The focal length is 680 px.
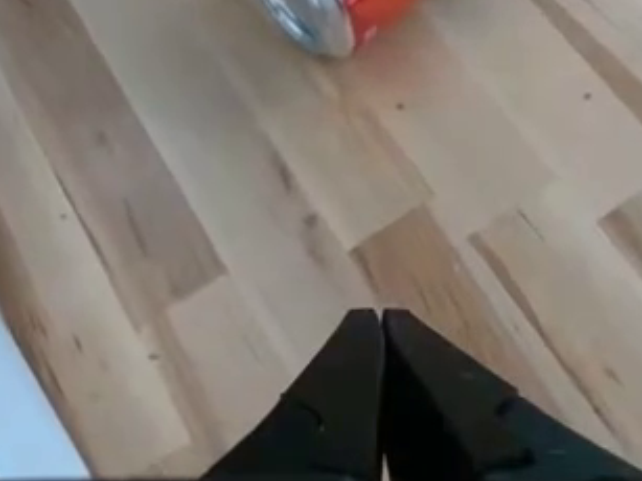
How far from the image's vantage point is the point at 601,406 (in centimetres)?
24.9

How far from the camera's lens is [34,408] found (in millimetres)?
243

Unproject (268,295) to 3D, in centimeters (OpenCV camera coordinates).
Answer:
(-2.1, 2.2, 27.2)

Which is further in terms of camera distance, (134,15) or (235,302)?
(134,15)

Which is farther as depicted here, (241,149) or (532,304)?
(241,149)

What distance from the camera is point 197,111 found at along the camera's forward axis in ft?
0.983

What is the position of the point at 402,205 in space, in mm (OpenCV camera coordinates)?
(34, -14, 279)

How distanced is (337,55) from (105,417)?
172 mm

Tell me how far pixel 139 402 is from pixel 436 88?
7.04 inches

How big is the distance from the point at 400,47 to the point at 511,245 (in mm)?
103

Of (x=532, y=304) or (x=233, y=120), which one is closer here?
(x=532, y=304)

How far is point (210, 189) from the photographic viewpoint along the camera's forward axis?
0.288 m

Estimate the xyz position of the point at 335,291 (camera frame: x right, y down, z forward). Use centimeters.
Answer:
(0.6, 2.0, 27.0)

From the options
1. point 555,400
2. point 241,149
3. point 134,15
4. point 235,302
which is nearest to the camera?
point 555,400

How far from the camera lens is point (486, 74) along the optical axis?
0.295 meters

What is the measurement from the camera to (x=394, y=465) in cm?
9.0

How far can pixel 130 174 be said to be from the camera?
11.52 inches

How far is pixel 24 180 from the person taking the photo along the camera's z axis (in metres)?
0.295

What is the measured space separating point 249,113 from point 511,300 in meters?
0.136

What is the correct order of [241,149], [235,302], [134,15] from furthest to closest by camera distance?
1. [134,15]
2. [241,149]
3. [235,302]

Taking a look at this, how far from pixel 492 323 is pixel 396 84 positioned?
0.111 meters

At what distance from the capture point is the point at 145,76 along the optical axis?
12.10 inches

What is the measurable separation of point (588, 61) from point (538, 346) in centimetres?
12.8
